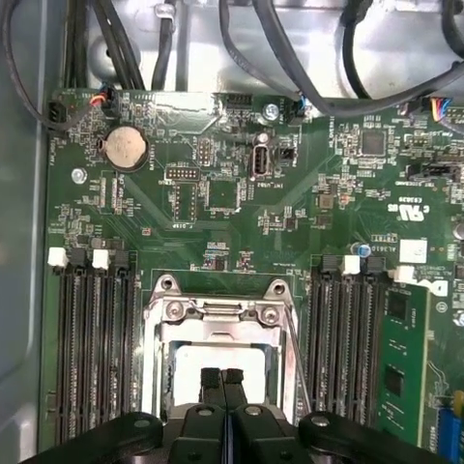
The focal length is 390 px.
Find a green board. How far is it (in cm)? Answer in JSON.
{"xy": [190, 217], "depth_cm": 19.1}
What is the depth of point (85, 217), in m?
0.192
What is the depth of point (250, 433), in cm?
9.9
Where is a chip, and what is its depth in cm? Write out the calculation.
Pixel: (373, 139)
Endpoints: (373, 130), (373, 155)
Span in the image = 155 − 130 = 25 px
True span ≈ 1.2 cm
Depth = focal length × true span / span in the image = 390 × 1.2 / 25 = 18.7 cm
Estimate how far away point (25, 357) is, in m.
0.182
